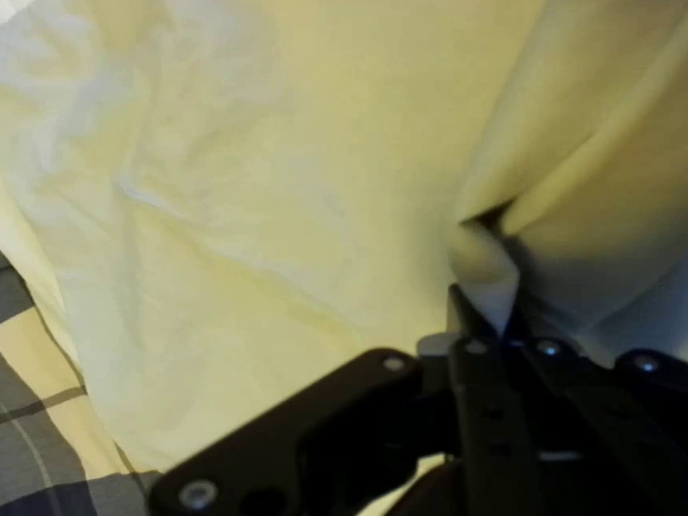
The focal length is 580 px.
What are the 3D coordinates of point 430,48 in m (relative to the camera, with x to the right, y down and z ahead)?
(0.024, -0.058, 0.161)

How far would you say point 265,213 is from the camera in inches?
8.36

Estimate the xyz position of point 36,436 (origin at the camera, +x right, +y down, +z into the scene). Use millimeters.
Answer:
(-289, 168, 561)

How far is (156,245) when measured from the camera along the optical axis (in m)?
0.247

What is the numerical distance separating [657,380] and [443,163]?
0.084m

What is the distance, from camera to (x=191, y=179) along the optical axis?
22.2 centimetres

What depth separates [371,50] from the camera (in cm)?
17.0

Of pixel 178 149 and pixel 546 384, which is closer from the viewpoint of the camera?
pixel 546 384

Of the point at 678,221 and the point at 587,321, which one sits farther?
the point at 587,321

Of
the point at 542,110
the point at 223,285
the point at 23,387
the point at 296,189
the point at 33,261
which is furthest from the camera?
the point at 23,387

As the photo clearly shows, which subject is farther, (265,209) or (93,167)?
(93,167)

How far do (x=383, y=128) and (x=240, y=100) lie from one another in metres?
0.053

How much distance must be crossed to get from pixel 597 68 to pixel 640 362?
2.59 inches

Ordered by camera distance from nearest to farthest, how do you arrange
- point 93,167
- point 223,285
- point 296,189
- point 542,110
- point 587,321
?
point 542,110
point 587,321
point 296,189
point 223,285
point 93,167

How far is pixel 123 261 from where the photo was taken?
27.0 centimetres

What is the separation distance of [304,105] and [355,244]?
0.048m

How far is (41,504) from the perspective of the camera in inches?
22.81

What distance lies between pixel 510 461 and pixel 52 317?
0.346 m

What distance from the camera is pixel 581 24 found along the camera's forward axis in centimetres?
12.8

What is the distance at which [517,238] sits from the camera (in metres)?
0.153

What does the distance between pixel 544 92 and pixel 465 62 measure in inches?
1.15

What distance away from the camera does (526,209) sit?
149mm

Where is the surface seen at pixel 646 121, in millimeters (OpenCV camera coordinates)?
(68, -31, 130)
